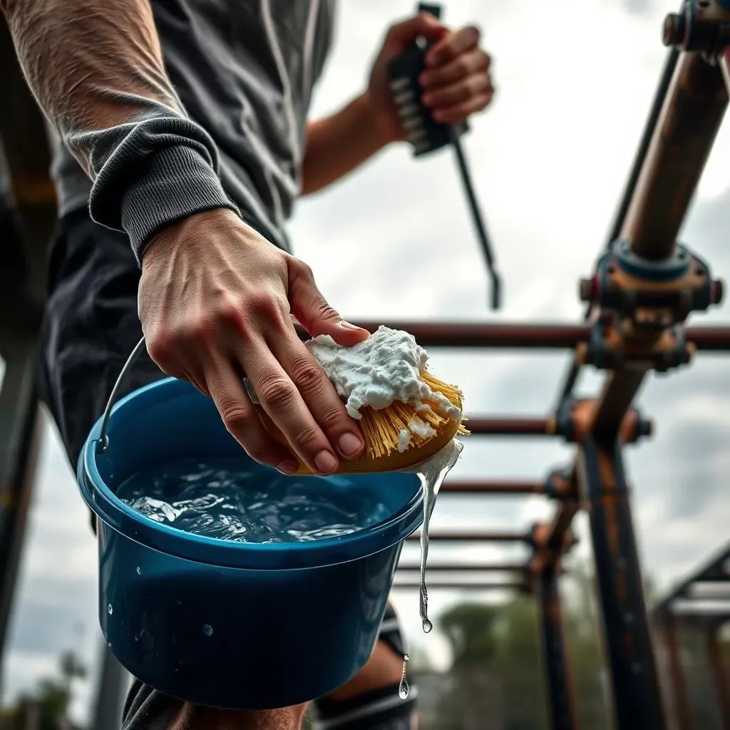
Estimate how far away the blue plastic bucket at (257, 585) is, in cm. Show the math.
Endpoints: (77, 477), (387, 603)
Actual span ≈ 24.1 cm
Apparent span = √((387 - 77)² + (603 - 477)²) = 335 px
Focal length ≈ 720 px
Distance = focal length · actual span / apparent span = 720 · 24.1 / 335 = 51.8 cm
